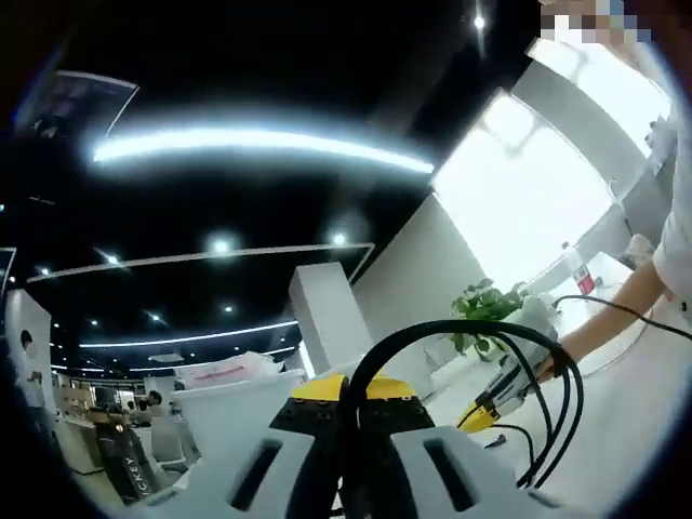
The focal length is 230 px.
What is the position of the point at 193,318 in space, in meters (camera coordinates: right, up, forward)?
(-3.187, -1.087, 3.613)

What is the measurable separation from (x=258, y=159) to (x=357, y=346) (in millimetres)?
2588

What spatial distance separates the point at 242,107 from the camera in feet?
4.931

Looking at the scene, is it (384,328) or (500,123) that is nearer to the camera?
(500,123)

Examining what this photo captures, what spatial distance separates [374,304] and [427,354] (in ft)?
9.768

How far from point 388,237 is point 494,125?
8.144ft

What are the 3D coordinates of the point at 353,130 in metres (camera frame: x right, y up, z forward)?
(-0.009, 1.387, 2.094)

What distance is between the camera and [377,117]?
2.039 m

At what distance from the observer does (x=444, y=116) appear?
218.8 centimetres

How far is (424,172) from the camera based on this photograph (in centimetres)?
280.5

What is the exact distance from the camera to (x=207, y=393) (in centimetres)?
45.5

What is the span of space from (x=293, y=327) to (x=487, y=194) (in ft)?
15.606

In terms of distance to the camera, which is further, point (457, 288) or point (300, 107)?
point (457, 288)

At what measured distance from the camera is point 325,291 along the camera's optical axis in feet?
10.895

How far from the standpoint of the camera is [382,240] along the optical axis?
3889 mm

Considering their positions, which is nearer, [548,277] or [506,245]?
[548,277]

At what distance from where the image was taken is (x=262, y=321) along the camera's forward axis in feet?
15.196

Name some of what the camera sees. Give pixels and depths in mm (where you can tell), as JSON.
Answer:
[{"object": "black data cable", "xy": [465, 328]}, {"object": "plant", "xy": [484, 308], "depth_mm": 808}]
